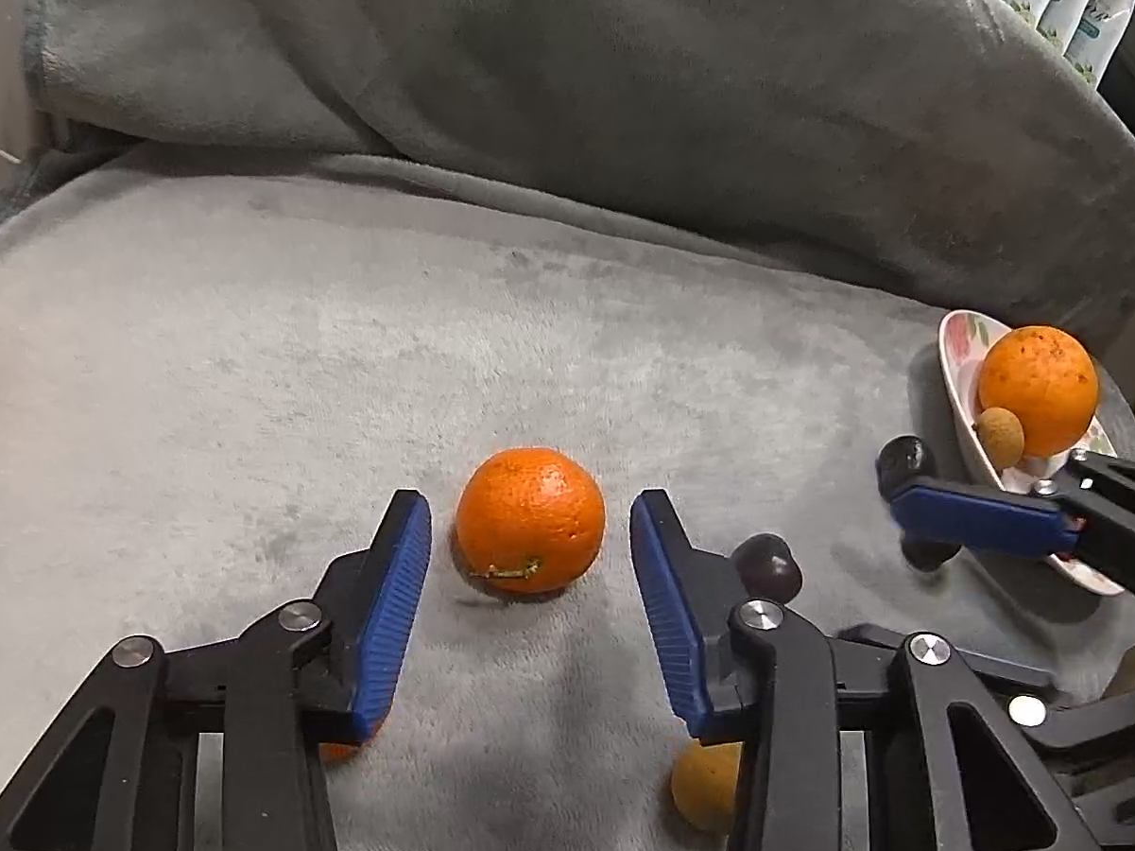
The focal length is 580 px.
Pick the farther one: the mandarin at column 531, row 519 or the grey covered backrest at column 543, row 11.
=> the grey covered backrest
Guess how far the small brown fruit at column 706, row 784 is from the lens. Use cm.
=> 10.0 cm
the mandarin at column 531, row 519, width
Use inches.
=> 1.4 in
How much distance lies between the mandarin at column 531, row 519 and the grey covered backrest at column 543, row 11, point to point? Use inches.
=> 7.3 in
